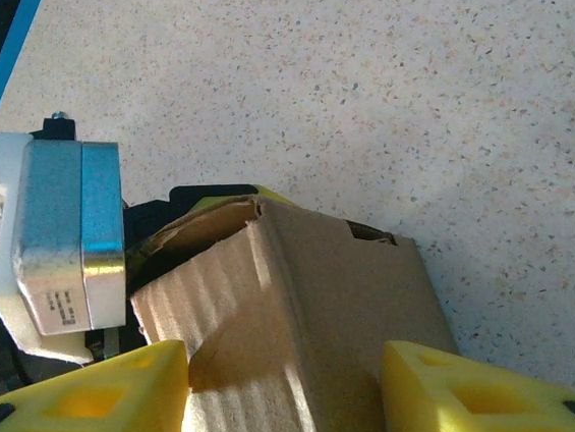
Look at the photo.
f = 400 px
### If you measured straight from the point at (302, 318) to the point at (484, 162) with a ruler, what would you get? Measure in cm.
16.6

### Which is farther from the spot the photo was taken from, the point at (138, 201) or the point at (254, 312)?
point at (138, 201)

### How much distance separates the camera from the point at (429, 389)? Measure in cm.
6.8

### What is the direct line distance between the point at (429, 389) and the point at (138, 201)? Measure in cm.
31.9

### Find the distance between the point at (484, 162) and the camera. Measure in cm.
20.7

